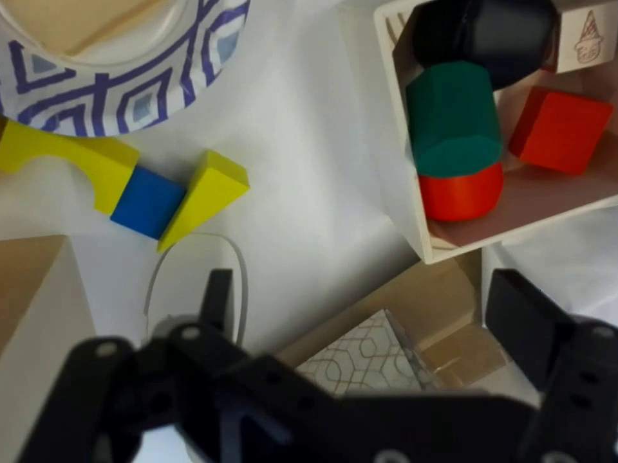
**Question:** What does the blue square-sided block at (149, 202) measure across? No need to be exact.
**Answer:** 3 cm

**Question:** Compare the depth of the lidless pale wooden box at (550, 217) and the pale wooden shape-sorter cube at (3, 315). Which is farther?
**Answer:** the lidless pale wooden box

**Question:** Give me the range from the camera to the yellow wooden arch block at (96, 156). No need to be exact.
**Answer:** 23 cm

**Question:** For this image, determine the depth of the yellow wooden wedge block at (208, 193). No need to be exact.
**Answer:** 25 cm

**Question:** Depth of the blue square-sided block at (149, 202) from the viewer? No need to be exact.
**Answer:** 26 cm

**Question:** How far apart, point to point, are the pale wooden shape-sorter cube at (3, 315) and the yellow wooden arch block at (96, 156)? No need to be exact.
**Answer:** 8 cm

